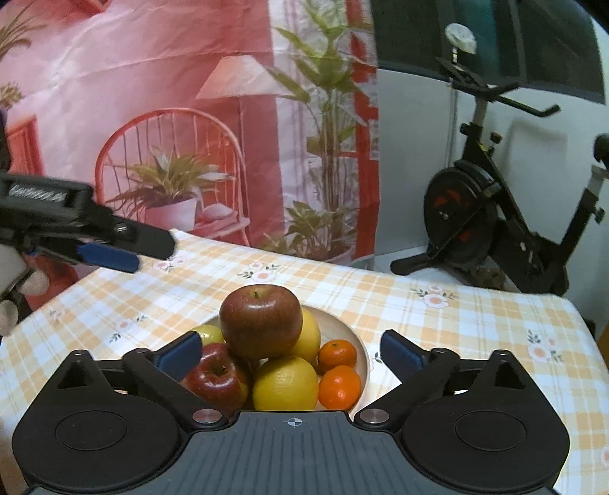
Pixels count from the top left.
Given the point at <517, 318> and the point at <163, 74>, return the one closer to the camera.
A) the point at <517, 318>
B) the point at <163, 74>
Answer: A)
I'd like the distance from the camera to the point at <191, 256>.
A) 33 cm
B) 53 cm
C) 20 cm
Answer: B)
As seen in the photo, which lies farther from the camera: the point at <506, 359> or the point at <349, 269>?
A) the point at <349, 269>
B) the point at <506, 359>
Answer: A)
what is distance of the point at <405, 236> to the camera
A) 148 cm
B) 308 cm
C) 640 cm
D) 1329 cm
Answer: A)
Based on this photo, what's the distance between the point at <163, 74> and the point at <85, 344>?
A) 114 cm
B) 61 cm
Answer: B)
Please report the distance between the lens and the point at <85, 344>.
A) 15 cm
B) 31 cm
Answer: B)
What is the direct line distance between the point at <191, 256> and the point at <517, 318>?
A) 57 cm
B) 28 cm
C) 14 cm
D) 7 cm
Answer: A)
